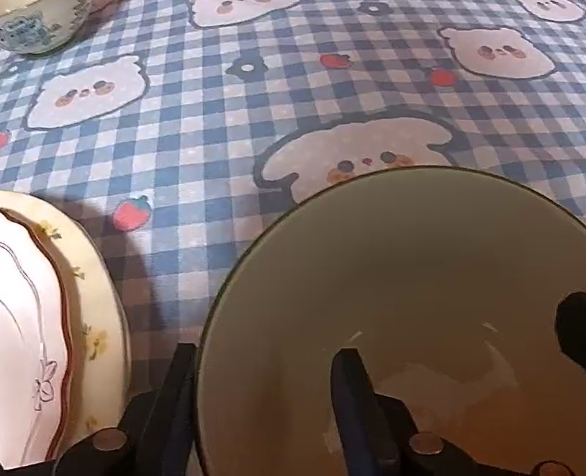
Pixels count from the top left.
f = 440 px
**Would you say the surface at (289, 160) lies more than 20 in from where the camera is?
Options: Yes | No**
No

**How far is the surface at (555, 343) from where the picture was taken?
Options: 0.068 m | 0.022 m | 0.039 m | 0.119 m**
0.119 m

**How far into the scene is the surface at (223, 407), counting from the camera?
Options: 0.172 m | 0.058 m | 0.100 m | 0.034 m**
0.100 m

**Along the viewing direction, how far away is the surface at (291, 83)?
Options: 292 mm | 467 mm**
292 mm

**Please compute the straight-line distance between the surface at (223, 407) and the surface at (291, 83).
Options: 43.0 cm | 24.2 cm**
24.2 cm

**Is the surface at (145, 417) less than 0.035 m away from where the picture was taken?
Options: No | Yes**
No

